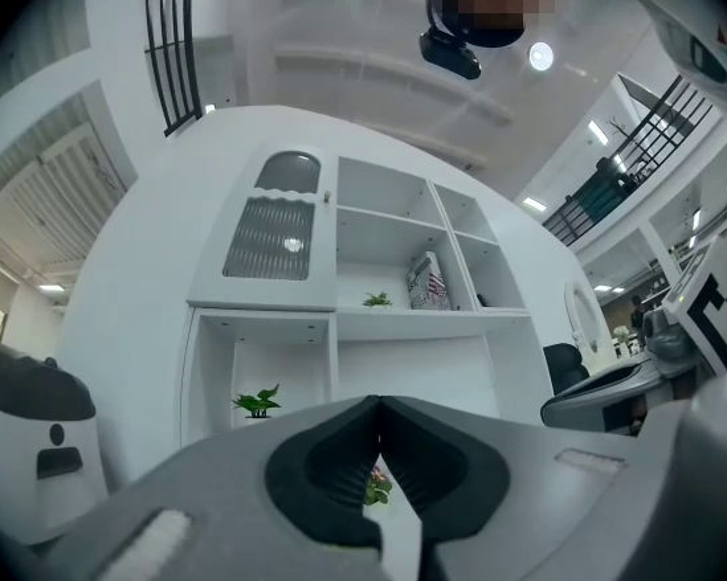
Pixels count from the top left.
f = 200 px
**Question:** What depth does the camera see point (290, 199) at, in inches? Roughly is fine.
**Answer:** 20 inches

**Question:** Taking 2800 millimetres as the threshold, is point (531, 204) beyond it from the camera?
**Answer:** yes

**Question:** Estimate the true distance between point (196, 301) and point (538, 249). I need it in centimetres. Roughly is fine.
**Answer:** 203 centimetres

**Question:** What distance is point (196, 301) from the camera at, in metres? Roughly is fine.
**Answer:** 0.32 metres

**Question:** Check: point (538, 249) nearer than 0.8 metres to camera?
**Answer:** no

